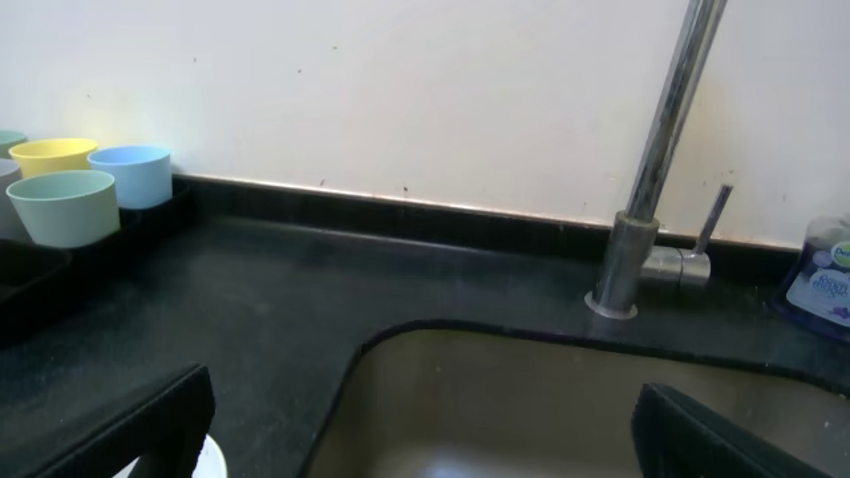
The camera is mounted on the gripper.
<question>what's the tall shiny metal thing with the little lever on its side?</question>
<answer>it's a tap.</answer>
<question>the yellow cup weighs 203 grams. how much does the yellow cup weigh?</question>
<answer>the yellow cup weighs 203 grams.</answer>
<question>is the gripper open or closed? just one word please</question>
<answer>open</answer>
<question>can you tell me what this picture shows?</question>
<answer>a robot gripper is over a dark countertop with a sink and metal tap, with some pastel cups on the left and a purple-labelled bottle on the right, against a pale wall.</answer>
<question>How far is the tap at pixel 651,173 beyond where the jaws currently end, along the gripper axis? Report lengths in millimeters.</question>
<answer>271 millimeters</answer>
